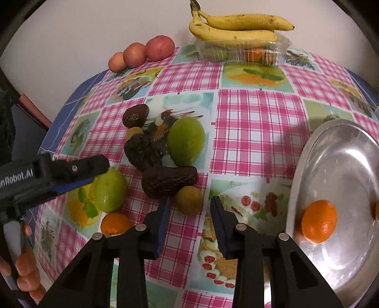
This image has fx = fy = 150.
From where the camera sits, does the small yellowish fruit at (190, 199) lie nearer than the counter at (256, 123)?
Yes
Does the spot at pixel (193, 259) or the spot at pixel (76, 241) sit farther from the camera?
The spot at pixel (76, 241)
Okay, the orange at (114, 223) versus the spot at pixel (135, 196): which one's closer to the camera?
The orange at (114, 223)
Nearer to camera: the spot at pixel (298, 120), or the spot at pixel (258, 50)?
The spot at pixel (298, 120)
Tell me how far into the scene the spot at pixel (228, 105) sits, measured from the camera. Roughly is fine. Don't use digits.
Seventeen centimetres
